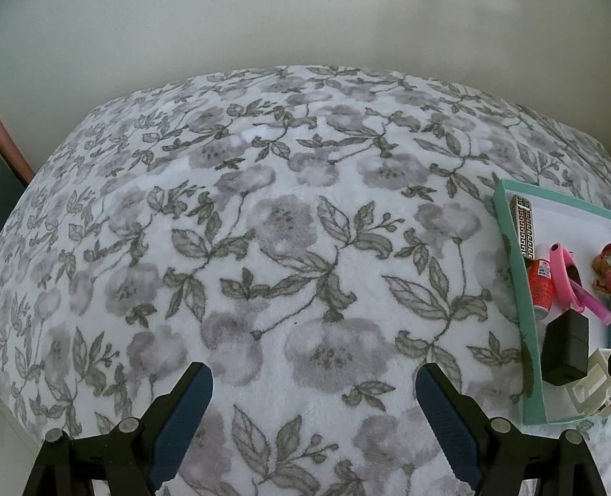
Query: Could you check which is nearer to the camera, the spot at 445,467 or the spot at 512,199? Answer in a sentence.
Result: Checking the spot at 445,467 against the spot at 512,199, the one with less depth is the spot at 445,467.
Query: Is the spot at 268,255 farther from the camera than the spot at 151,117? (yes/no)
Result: no
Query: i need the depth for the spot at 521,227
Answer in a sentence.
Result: The spot at 521,227 is at a depth of 219 millimeters.
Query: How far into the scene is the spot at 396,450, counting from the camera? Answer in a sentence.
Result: The picture puts the spot at 396,450 at a depth of 153 millimeters.
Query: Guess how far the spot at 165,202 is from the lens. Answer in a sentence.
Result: The spot at 165,202 sits 302 millimeters from the camera.
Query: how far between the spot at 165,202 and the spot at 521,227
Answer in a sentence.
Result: As the crow flies, the spot at 165,202 to the spot at 521,227 is 372 millimeters.
